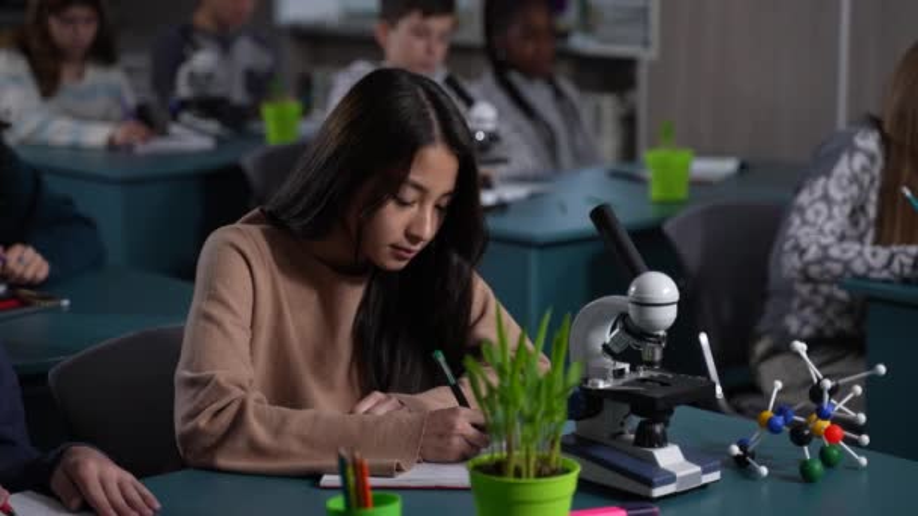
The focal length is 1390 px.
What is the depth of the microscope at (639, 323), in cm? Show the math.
Opposite edges: (610, 205), (610, 488)
True span ≈ 31.4 cm
Span in pixels = 488 − 205 = 283 px
Distance from the camera = focal length × true span / span in pixels = 1390 × 31.4 / 283 = 154.2 cm
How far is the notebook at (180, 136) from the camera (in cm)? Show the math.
Opposite edges: (134, 148), (216, 144)
True span ≈ 27.4 cm
Span in pixels = √((216 − 134)² + (148 − 144)²) = 82 px
Distance from the camera = focal length × true span / span in pixels = 1390 × 27.4 / 82 = 464.5 cm
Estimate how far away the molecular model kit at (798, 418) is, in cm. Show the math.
Opposite edges: (799, 339), (760, 477)
True span ≈ 16.8 cm
Span in pixels = √((799 − 760)² + (477 − 339)²) = 143 px
Distance from the camera = focal length × true span / span in pixels = 1390 × 16.8 / 143 = 163.3 cm
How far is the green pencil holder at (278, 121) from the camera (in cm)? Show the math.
Opposite edges: (281, 98), (281, 144)
True span ≈ 15.4 cm
Span in pixels = 144 − 98 = 46 px
Distance from the camera = focal length × true span / span in pixels = 1390 × 15.4 / 46 = 465.3 cm
